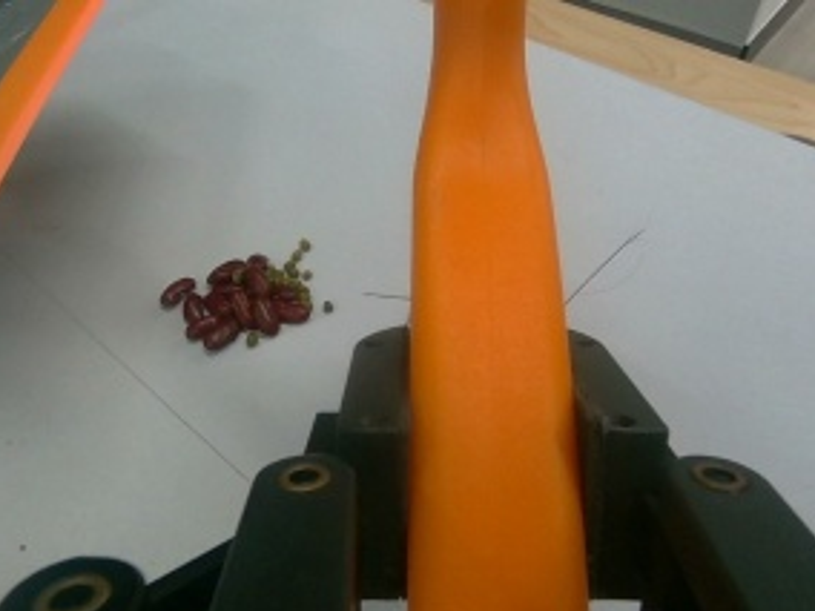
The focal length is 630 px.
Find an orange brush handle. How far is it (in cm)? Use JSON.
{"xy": [497, 586], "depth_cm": 7.4}
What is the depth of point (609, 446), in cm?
7.6
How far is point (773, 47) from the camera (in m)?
1.658
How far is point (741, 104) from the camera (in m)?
0.368
